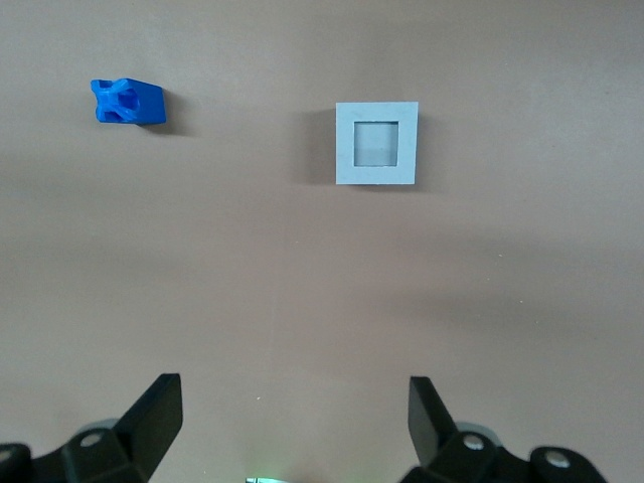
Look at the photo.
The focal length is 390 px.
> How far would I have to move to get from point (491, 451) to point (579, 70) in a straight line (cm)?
54.1 cm
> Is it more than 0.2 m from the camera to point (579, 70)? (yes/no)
yes
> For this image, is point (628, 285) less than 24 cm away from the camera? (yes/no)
no
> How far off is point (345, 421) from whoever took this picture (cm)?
61.6 cm
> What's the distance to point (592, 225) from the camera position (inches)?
20.6 in
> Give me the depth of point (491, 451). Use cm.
9.1 cm
